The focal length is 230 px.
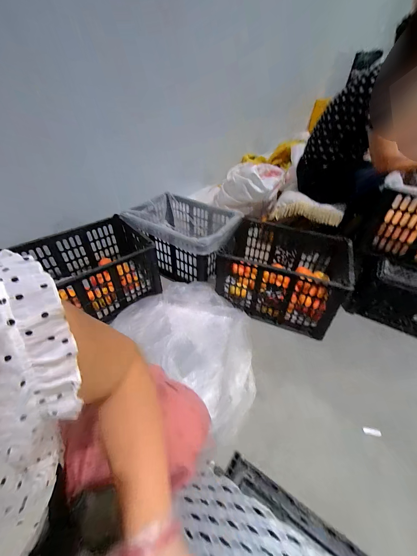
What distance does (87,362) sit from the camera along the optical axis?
0.29 m

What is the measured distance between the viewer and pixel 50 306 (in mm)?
149

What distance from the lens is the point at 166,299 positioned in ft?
3.18

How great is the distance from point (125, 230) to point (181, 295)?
0.37m

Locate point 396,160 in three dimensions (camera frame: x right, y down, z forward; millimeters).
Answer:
(723, -454, 894)

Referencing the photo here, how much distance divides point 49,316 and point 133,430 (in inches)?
8.63

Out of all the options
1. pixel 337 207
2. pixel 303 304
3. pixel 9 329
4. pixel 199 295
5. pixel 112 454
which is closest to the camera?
pixel 9 329

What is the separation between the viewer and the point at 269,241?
1.07 meters

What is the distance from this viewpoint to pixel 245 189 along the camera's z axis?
123.1 cm

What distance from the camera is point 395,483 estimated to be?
0.56 m

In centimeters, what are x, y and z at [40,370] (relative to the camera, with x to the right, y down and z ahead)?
(-11.3, 6.2, 15.7)

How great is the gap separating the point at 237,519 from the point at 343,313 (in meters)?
0.83

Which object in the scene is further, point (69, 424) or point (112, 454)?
point (69, 424)

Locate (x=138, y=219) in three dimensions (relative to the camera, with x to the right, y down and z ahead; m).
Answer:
(-0.304, -0.253, 1.003)

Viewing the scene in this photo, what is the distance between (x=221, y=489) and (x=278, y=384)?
44.2cm

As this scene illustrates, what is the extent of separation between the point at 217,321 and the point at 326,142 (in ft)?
2.87

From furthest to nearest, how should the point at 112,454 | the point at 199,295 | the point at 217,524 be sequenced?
1. the point at 199,295
2. the point at 217,524
3. the point at 112,454

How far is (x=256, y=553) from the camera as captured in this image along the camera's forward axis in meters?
0.34

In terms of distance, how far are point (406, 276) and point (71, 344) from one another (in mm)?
1077

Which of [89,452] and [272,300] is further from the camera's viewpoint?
[272,300]

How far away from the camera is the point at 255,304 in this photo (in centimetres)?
92.9

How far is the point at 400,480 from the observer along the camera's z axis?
56.4 centimetres

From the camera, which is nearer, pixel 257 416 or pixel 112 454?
pixel 112 454
